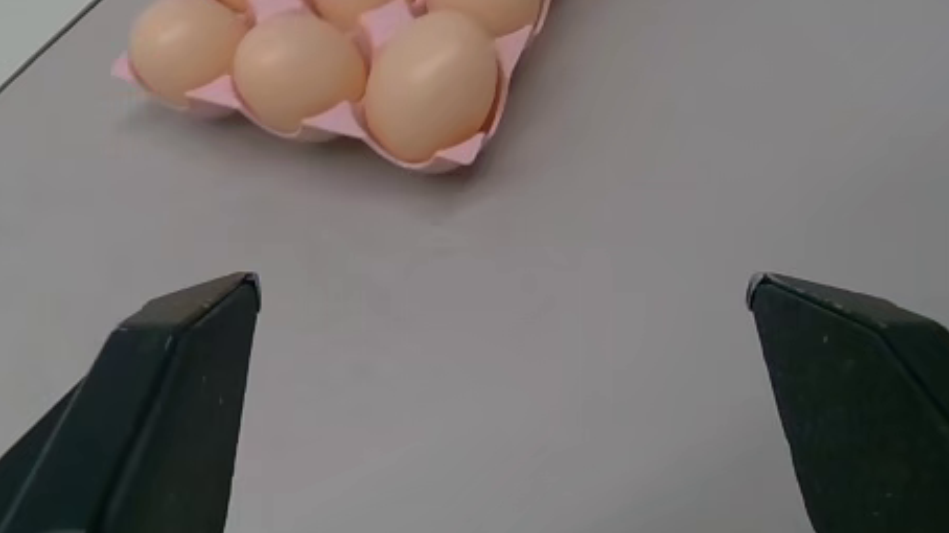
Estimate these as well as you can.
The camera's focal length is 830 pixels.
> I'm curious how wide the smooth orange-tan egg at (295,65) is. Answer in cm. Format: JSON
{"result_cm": 4.0}
